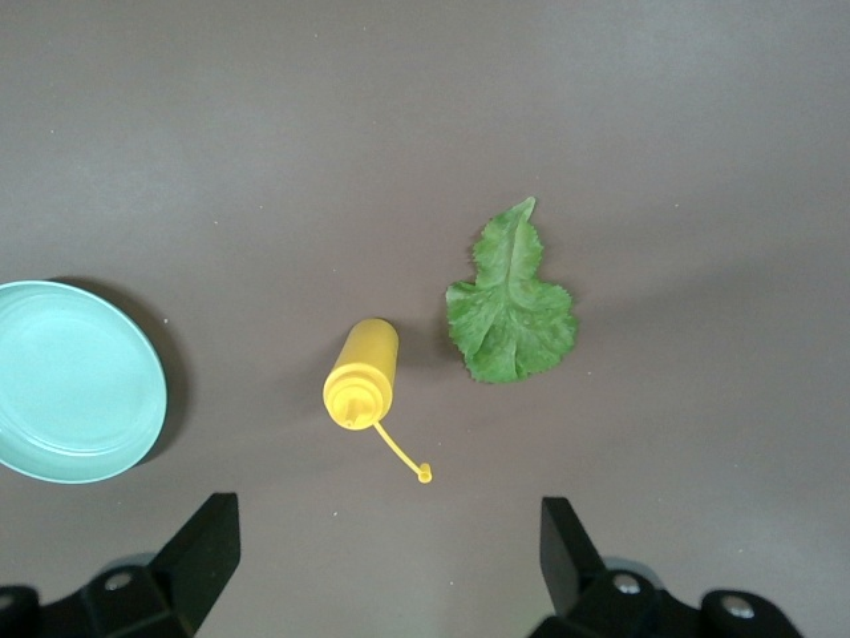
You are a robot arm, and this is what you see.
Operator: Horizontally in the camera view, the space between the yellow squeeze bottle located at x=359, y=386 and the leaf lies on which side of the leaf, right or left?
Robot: Left.
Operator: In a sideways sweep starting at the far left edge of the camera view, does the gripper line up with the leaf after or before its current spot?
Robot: After.
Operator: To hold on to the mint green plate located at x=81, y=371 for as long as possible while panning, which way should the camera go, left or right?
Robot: Left.
